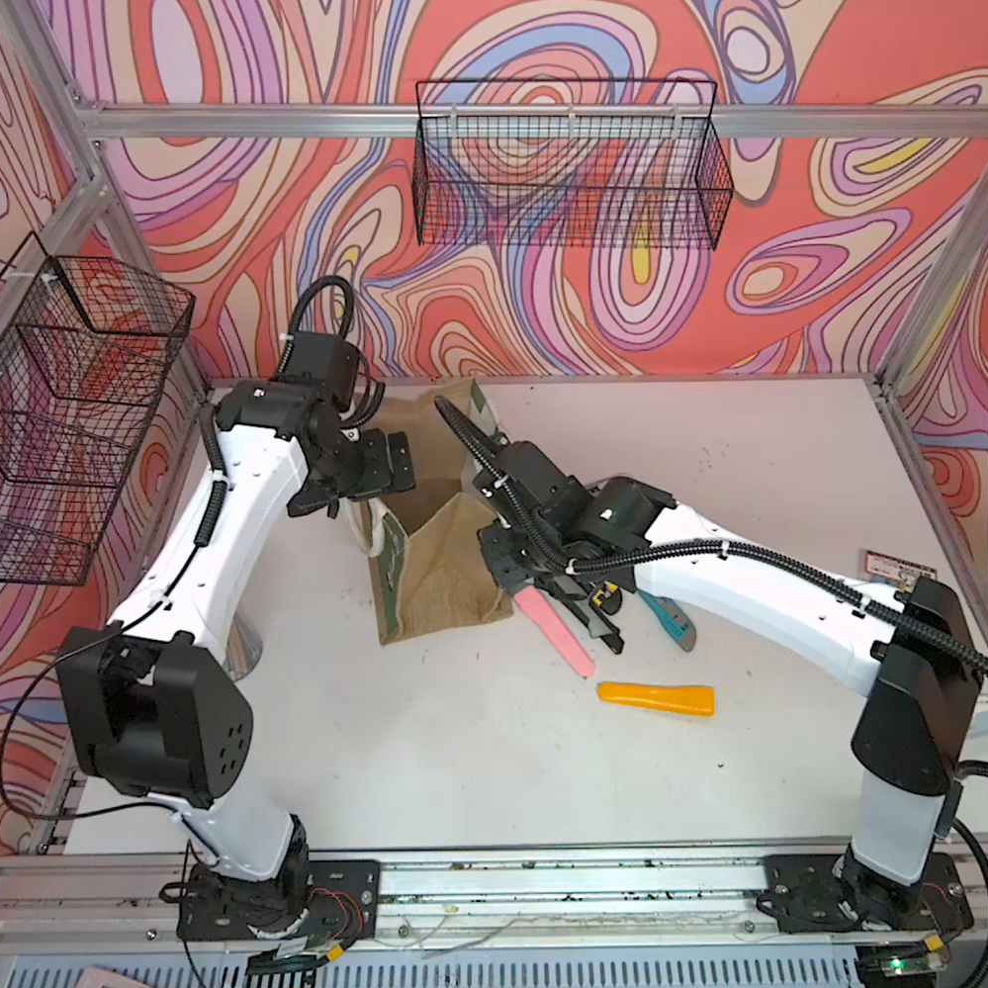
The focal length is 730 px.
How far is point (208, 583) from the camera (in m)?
0.474
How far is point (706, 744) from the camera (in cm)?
86.1
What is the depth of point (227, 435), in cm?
55.6
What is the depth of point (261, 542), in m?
0.535
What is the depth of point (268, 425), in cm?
55.7
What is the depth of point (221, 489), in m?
0.512
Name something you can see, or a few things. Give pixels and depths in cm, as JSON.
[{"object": "pink utility knife", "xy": [536, 604], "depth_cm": 95.9}, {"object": "orange utility knife", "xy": [669, 699], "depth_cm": 87.4}]
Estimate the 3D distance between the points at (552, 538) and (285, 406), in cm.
23.9
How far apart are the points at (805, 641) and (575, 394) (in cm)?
79.4
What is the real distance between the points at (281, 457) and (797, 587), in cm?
38.5
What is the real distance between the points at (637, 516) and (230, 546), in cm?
30.2
